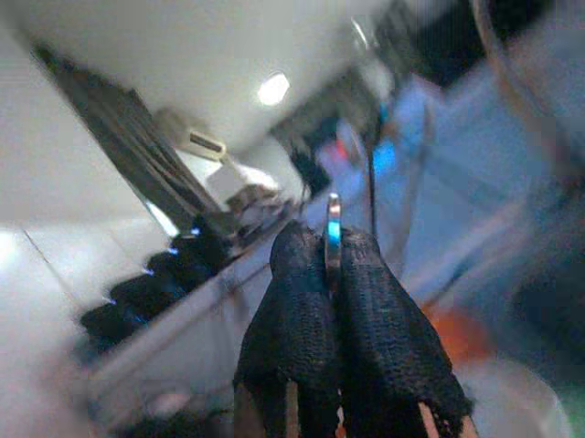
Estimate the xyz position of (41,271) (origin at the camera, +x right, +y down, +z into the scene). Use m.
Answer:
(-0.536, 0.109, 0.780)

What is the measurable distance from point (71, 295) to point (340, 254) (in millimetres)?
904

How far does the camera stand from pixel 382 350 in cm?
5.9

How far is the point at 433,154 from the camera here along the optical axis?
558 mm

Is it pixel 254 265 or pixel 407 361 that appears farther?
pixel 254 265

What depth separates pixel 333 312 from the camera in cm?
6.9

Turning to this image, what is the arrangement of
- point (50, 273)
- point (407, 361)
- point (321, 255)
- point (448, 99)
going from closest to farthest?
1. point (407, 361)
2. point (321, 255)
3. point (448, 99)
4. point (50, 273)

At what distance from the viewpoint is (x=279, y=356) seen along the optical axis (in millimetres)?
58

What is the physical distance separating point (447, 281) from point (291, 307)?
1.831ft

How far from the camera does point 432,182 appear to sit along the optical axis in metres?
0.563

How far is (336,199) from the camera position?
9.6 centimetres

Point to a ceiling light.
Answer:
(272, 88)

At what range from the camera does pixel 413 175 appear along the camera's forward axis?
565 mm

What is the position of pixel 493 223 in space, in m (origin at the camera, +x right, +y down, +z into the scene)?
(0.302, 0.005, 0.563)

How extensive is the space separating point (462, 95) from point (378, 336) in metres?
0.573

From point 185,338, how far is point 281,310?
2.131 ft

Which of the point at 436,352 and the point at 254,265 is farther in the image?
the point at 254,265

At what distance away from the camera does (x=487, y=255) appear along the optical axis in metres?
0.561
